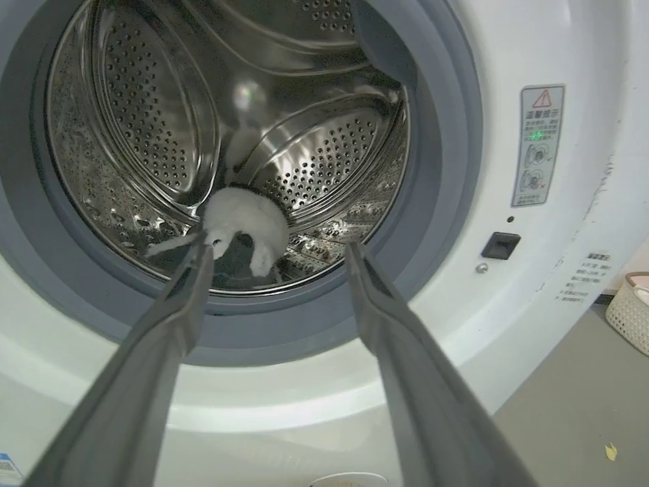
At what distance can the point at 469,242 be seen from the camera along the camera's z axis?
0.859 feet

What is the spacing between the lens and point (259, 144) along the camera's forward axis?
573mm

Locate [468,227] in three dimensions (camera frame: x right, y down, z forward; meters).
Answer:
(0.104, -0.012, 0.255)

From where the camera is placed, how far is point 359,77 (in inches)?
21.06

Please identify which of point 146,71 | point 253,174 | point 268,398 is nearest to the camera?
point 268,398

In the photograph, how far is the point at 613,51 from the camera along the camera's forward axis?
0.18 metres

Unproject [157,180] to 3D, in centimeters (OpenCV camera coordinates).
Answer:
(-29.9, -11.1, 55.4)

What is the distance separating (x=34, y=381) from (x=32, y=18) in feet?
0.97

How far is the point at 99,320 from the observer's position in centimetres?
25.6

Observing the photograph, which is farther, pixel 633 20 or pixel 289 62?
pixel 289 62

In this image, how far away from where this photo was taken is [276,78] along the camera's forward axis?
51.7 cm

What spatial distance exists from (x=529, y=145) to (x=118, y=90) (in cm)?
54.8

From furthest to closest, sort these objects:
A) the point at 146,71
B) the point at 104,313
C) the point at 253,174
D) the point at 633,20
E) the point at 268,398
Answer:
the point at 253,174
the point at 146,71
the point at 268,398
the point at 104,313
the point at 633,20

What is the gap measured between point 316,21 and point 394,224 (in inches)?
14.94

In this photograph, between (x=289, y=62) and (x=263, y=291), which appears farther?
(x=289, y=62)

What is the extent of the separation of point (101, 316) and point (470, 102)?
0.31 m

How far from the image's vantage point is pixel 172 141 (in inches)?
21.14

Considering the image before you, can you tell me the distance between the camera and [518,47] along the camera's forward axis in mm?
187

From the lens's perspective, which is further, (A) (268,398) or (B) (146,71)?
(B) (146,71)

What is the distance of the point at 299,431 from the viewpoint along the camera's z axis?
0.35 meters

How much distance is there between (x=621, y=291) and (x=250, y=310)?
121.3cm

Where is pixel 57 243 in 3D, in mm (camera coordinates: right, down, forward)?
(-220, 0, 245)

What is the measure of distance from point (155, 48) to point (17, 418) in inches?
19.80
